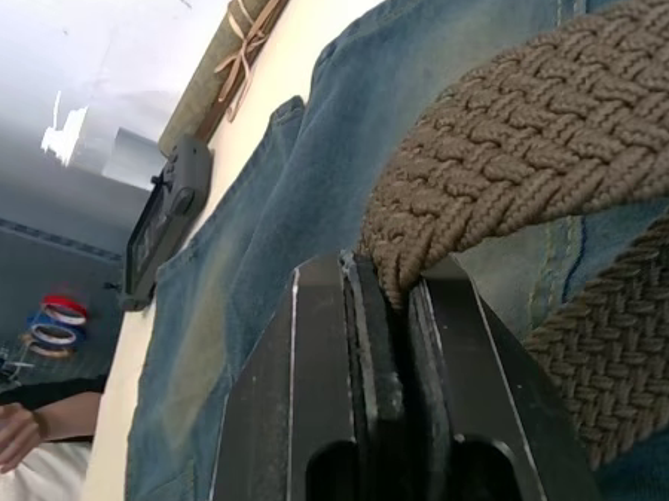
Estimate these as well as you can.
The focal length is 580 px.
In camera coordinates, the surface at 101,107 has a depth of 0.844 meters.
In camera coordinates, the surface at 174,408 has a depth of 0.415 meters.
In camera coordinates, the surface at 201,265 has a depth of 0.495 meters.
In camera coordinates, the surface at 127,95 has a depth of 0.824 meters.
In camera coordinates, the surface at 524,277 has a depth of 0.157 meters.
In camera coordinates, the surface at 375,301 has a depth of 0.074 meters.
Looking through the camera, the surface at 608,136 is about 0.065 meters away.
